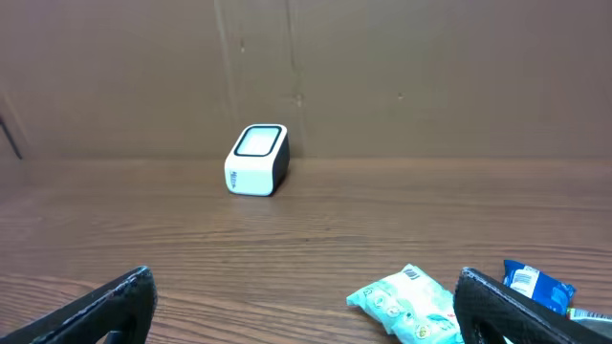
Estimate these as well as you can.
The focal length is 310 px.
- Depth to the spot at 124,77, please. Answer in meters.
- 0.692 meters
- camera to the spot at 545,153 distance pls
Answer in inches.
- 21.3 inches
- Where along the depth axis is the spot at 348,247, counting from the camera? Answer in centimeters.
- 38.8 centimeters
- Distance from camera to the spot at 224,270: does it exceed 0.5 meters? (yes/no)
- no
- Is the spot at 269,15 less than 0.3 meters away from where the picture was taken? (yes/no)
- no
